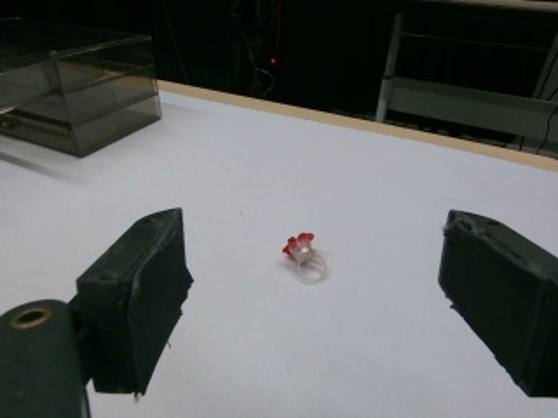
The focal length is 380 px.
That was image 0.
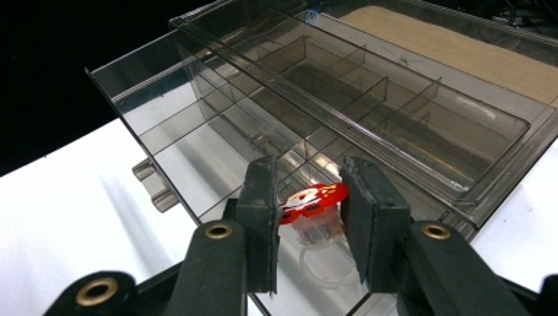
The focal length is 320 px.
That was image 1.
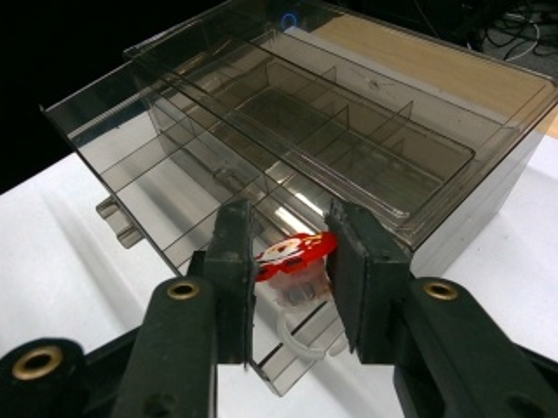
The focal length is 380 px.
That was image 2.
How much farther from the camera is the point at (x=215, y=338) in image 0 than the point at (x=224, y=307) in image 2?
14.4 centimetres
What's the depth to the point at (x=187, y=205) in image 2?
30.3 centimetres
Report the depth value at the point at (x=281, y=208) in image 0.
33.4 centimetres
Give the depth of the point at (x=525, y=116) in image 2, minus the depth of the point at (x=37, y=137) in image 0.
-23.5 centimetres
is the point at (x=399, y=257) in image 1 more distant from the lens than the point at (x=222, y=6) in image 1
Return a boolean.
false
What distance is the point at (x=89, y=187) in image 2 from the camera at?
32.8 centimetres
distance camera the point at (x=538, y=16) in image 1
146.7 centimetres
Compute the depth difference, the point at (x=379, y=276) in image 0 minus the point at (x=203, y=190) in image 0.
-8.8 centimetres
